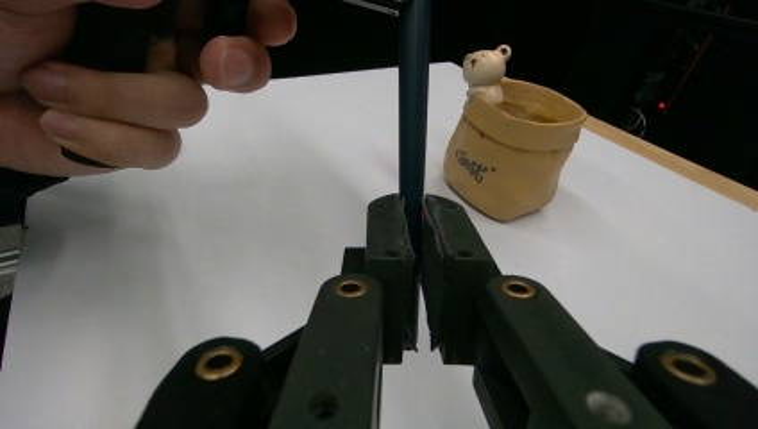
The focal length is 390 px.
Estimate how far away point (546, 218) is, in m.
0.28
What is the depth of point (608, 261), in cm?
25.1
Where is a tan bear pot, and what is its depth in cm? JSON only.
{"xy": [513, 138], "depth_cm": 23.8}
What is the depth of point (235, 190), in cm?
27.3
